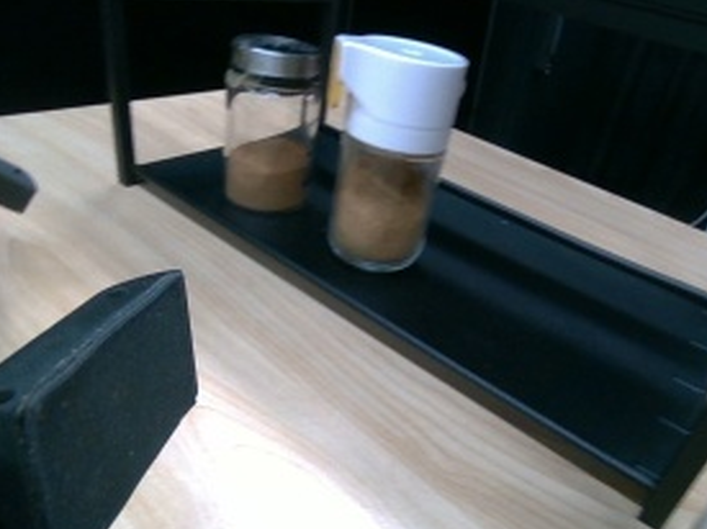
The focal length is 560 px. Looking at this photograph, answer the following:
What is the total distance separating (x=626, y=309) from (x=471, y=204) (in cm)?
12.5

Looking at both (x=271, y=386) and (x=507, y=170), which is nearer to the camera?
(x=271, y=386)

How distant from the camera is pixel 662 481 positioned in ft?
0.52

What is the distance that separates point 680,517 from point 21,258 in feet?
0.88

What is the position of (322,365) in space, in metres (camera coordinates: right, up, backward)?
(-0.010, -0.036, -0.203)

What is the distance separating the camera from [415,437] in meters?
0.18

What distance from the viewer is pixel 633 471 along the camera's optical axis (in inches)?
6.63

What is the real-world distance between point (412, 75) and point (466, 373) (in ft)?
0.39

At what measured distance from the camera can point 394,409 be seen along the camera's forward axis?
0.19 metres

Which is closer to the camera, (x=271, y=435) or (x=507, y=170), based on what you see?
(x=271, y=435)

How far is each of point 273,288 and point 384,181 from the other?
67 millimetres

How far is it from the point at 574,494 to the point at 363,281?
0.13 meters

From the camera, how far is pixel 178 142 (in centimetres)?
39.9

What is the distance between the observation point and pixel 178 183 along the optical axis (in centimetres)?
32.2

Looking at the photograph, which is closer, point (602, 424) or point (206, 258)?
point (602, 424)

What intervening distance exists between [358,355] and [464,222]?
153 millimetres

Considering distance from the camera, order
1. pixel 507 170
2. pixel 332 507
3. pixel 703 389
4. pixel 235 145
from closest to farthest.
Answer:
pixel 332 507 < pixel 703 389 < pixel 235 145 < pixel 507 170

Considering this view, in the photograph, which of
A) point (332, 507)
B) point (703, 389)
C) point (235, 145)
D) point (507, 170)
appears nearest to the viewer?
point (332, 507)

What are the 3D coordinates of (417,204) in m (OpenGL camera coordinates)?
(0.031, 0.028, -0.260)

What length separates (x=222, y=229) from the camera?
0.929ft

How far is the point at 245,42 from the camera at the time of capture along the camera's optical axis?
28.5 cm

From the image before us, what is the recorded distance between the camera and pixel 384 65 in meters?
0.22

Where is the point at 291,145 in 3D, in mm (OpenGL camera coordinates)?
(-32, 63, -298)
